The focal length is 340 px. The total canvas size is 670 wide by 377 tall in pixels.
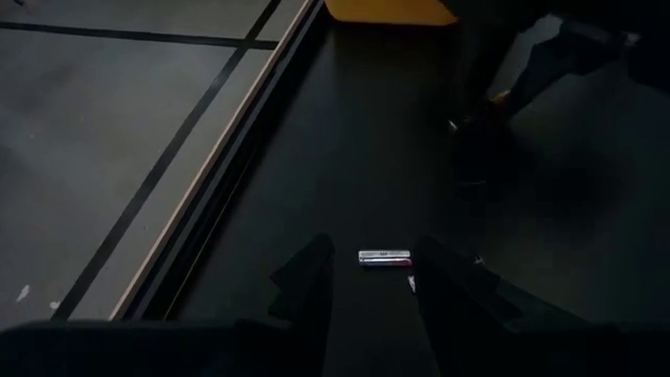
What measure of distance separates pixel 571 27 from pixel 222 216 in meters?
0.25

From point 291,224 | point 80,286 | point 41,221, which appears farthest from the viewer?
point 41,221

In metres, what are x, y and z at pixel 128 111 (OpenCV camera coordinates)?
(-1.042, -0.398, 1.676)

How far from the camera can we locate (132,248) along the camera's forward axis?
126.9 cm

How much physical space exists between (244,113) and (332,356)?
0.637 ft

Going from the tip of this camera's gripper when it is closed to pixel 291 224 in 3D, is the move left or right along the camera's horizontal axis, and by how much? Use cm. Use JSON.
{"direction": "left", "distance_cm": 4.2}

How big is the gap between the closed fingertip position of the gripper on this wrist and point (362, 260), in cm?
10.2

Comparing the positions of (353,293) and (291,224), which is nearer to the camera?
(353,293)

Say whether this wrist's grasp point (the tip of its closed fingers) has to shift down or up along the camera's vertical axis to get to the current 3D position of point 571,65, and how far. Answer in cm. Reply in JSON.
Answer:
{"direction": "up", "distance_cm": 9.0}

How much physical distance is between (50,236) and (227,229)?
1577 mm

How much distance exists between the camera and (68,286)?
1.24 m

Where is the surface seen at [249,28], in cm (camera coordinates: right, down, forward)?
(-47.4, -87.8, 182.3)

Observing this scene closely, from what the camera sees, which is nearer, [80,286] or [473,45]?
[473,45]

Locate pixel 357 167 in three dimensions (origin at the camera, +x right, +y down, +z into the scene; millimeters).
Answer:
(15, -18, 251)

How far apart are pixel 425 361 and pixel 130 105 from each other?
76.37 inches

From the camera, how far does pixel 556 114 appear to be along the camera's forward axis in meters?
0.24

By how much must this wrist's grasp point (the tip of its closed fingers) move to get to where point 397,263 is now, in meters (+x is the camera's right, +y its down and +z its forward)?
(0.026, 0.025, 0.096)

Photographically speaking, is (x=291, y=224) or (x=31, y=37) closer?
(x=291, y=224)

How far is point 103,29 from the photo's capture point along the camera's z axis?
6.986ft

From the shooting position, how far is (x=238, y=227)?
24.6 centimetres

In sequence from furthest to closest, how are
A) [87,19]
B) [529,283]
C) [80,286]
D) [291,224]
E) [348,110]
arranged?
[87,19], [80,286], [348,110], [291,224], [529,283]

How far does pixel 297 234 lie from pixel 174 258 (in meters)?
0.08

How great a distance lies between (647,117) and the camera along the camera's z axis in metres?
0.23

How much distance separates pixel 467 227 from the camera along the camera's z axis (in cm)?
21.2

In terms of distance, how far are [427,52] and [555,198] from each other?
0.16m

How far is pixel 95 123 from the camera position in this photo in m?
1.68

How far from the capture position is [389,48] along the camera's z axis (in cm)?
30.8
